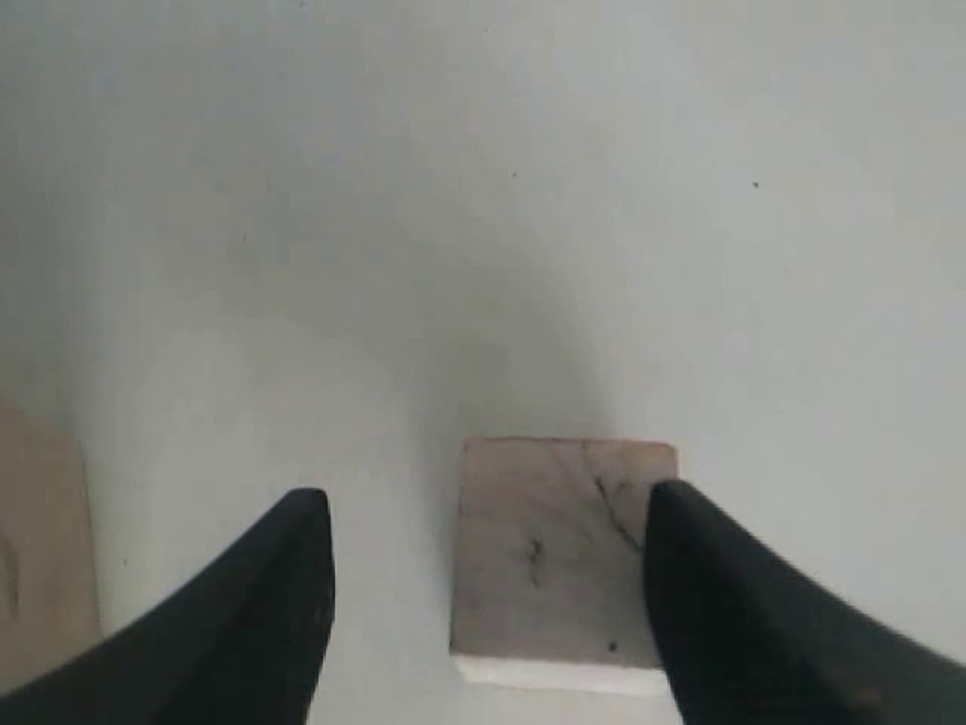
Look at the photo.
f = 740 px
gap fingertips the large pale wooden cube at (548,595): 1.9 cm
